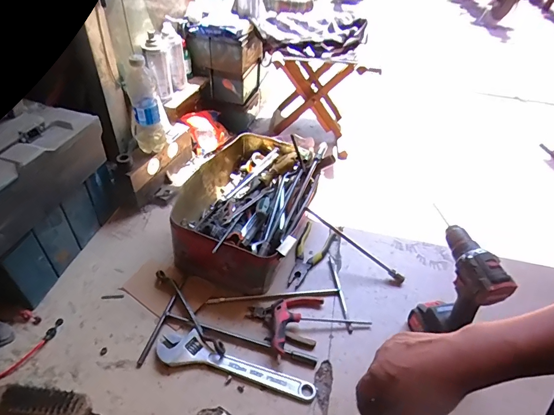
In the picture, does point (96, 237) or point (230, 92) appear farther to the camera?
point (230, 92)

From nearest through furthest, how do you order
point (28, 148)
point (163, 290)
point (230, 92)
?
point (28, 148), point (163, 290), point (230, 92)

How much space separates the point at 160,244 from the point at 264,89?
725 mm

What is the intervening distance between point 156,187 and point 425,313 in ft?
2.24

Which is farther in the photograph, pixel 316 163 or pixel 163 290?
pixel 316 163

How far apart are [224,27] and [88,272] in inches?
28.48

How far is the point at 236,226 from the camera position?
0.76 metres

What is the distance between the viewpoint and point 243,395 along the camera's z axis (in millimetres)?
630

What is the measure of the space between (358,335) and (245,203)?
1.173 ft

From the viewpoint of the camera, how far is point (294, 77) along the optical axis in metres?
1.08

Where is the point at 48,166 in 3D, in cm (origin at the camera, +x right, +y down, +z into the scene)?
(-40.9, -7.4, 65.6)

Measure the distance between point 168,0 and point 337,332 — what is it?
3.288 feet

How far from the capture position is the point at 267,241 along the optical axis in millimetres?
725

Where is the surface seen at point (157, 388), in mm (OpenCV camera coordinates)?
(-205, 310, 628)

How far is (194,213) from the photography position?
0.89 meters

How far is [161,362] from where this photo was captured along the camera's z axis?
0.65 metres

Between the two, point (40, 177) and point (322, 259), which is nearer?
point (40, 177)

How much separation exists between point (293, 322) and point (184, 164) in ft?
1.81

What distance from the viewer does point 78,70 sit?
2.613 ft

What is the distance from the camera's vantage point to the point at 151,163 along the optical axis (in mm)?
909

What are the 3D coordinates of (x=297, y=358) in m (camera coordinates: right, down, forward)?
(0.038, 0.277, 0.675)

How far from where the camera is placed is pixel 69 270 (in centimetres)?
80.3

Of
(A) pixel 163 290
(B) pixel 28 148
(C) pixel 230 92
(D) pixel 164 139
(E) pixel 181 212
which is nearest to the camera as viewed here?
(B) pixel 28 148
